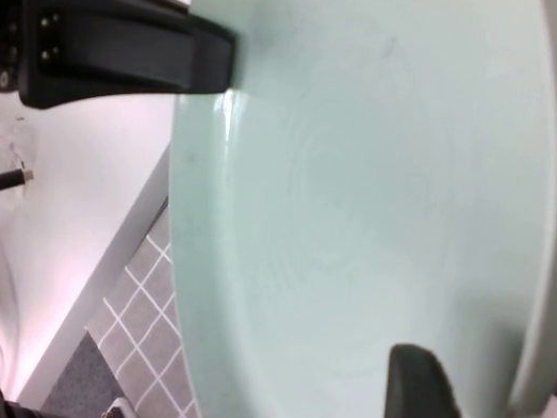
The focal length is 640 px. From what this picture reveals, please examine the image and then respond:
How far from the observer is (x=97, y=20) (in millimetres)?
222

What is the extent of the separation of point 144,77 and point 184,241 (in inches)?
3.14

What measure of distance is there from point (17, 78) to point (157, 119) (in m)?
0.444

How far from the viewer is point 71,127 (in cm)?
77.4

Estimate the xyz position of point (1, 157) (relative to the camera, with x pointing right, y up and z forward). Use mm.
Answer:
(-373, 70, 865)

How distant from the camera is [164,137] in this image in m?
0.647

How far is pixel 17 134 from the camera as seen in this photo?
0.861m

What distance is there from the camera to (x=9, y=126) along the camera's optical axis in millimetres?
886

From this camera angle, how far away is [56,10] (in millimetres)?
216

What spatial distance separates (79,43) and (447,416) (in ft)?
0.596

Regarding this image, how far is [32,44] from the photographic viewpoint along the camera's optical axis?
0.216m

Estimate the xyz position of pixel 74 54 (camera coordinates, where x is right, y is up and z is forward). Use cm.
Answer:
(-7.0, 5.3, 22.2)

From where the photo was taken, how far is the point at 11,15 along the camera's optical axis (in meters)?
0.219

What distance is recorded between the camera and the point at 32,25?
21.5cm

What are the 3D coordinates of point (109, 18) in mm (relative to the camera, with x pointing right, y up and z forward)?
(-58, 66, 223)
